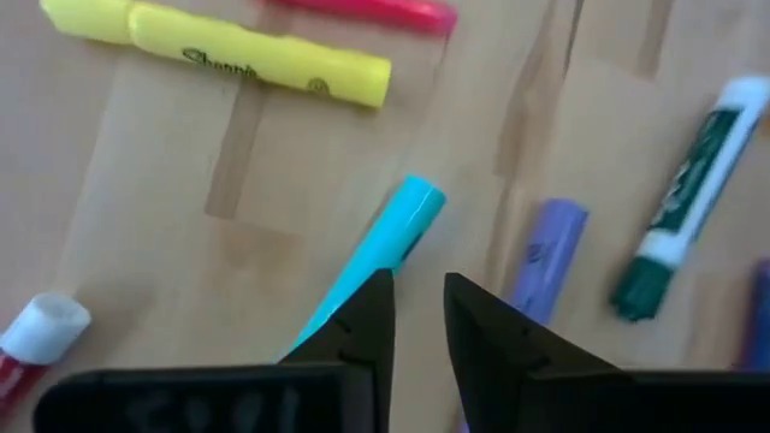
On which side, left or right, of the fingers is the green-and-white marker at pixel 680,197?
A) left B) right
B
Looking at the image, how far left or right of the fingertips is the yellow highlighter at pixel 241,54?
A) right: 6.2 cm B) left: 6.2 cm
B
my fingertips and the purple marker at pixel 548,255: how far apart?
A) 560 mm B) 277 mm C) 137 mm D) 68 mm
D
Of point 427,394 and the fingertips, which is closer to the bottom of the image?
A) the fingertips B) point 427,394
B
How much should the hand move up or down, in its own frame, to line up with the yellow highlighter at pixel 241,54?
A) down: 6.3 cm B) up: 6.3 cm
B
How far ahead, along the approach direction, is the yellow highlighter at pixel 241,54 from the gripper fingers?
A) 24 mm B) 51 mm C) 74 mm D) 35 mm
B
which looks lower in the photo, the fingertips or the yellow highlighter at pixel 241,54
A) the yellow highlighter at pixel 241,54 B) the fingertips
B
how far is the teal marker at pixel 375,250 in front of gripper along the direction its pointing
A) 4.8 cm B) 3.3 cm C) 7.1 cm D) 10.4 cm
B
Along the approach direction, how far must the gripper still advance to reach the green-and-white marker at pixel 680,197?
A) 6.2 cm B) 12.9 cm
A
